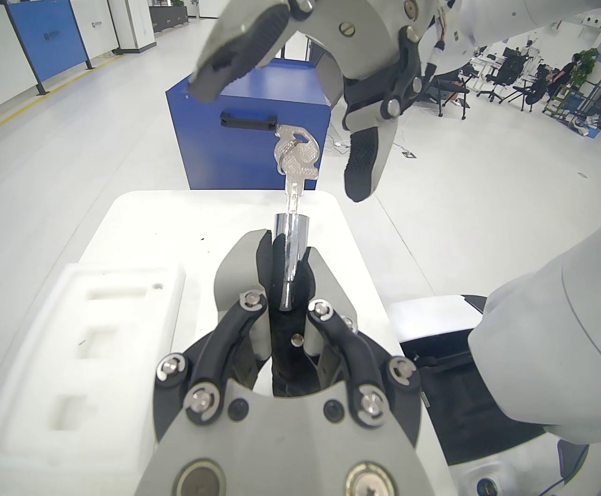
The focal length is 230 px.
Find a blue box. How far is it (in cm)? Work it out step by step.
Pixel: (226, 138)
Opposite edges: (179, 145), (329, 113)
Span in the image = sqrt((329 - 179)^2 + (145 - 113)^2) = 153 px
Physical span: about 41.5 cm
Depth = focal length * physical span / span in the image = 230 * 41.5 / 153 = 62.4 cm
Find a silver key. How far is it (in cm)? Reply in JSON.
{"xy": [297, 157], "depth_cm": 12.6}
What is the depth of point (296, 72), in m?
0.818
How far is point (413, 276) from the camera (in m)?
1.258
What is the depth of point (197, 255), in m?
0.475
